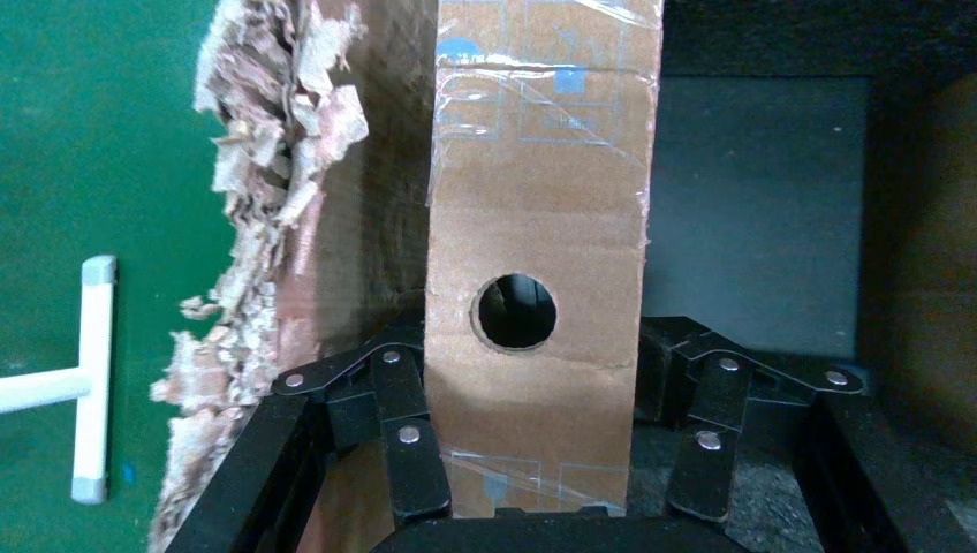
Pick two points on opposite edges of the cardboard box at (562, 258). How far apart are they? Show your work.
Real size ≈ 5.0 cm
Endpoints: (429, 252), (644, 262)
Size in pixels = √((644 - 429)² + (262 - 252)²) = 215 px
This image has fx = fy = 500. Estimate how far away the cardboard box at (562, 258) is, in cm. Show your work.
Distance = focal length × real size / size in pixels = 500 × 5.0 / 215 = 11.6 cm
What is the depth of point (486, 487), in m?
0.12
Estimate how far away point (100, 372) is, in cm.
35.8
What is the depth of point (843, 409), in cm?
10.2
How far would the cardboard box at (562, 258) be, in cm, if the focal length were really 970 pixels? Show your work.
Distance = focal length × real size / size in pixels = 970 × 5.0 / 215 = 22.6 cm
